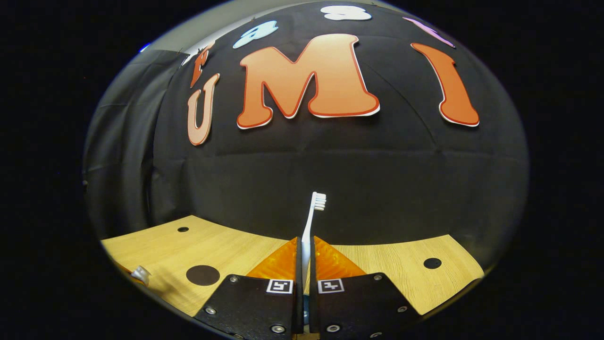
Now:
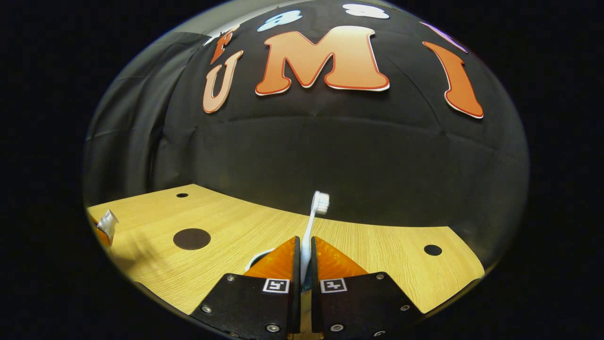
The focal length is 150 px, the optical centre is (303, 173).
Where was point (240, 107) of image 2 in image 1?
[225, 140]
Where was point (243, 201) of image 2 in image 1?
[244, 232]
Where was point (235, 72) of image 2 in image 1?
[214, 100]
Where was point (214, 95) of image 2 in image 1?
[197, 126]
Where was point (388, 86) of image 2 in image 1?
[378, 108]
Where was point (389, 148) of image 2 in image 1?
[382, 175]
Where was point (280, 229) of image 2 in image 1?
hidden
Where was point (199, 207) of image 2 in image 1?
[202, 242]
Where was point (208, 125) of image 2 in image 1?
[197, 158]
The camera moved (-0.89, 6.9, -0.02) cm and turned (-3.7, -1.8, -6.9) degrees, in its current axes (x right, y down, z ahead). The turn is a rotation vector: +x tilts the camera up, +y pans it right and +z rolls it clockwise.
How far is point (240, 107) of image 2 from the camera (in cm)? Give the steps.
Same point in image 1: (225, 140)
Lens distortion: too large to triangulate
Estimated depth ≈ 39.1 cm
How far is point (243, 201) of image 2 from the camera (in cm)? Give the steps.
Same point in image 1: (244, 232)
Lens distortion: too large to triangulate
Estimated depth ≈ 47.0 cm
